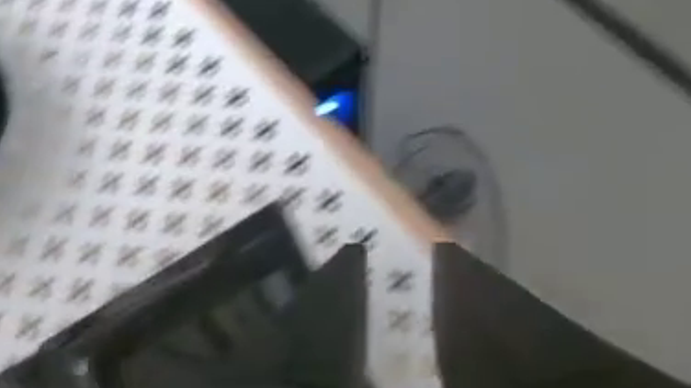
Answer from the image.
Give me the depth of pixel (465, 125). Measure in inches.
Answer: about 52.5 inches
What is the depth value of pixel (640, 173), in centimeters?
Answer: about 128.8 centimeters
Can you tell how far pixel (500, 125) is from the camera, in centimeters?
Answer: about 133.4 centimeters
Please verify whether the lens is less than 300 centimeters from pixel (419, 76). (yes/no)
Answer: yes
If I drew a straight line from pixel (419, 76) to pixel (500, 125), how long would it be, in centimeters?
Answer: about 22.0 centimeters
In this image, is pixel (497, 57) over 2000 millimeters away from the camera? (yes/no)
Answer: no
